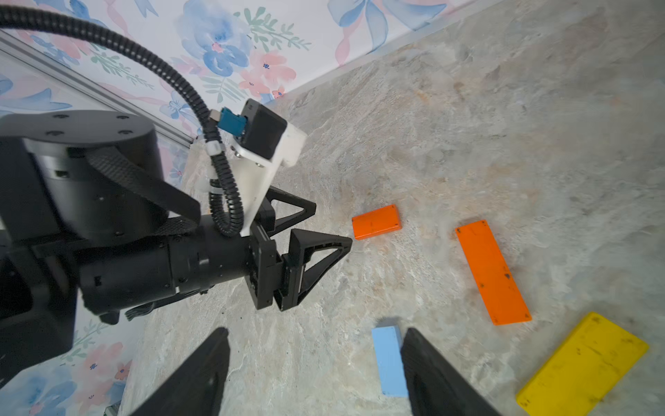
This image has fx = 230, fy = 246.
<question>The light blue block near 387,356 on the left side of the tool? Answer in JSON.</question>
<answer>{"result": false}</answer>
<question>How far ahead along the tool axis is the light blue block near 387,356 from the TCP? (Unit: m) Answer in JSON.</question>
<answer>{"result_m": 0.097}</answer>
